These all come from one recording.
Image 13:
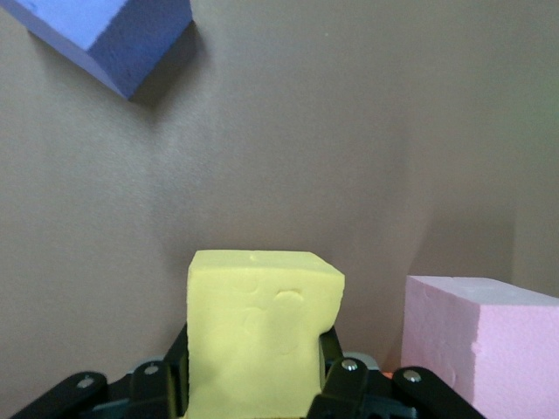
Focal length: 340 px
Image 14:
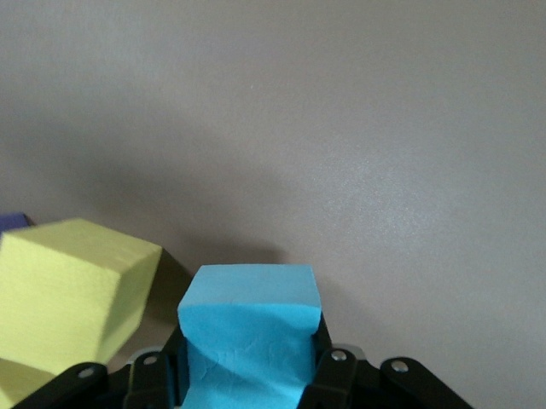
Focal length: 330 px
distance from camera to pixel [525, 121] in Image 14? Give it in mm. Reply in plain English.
As far as I can tell, pixel [525, 121] in Image 14 is 217 millimetres from the camera.

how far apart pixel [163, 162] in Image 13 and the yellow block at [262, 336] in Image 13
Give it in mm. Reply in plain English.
Between pixel [163, 162] in Image 13 and the yellow block at [262, 336] in Image 13, the distance is 110 millimetres.

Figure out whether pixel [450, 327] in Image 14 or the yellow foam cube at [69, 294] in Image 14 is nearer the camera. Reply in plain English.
The nearer to the camera, of the yellow foam cube at [69, 294] in Image 14 and pixel [450, 327] in Image 14, is the yellow foam cube at [69, 294] in Image 14.

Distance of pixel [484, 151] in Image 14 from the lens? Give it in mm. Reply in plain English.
The camera is separated from pixel [484, 151] in Image 14 by 218 millimetres.

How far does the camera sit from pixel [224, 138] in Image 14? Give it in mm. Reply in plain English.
The camera sees pixel [224, 138] in Image 14 at a depth of 216 millimetres.

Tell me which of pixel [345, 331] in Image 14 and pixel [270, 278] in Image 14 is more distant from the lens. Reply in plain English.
Of pixel [345, 331] in Image 14 and pixel [270, 278] in Image 14, the one with the larger depth is pixel [345, 331] in Image 14.

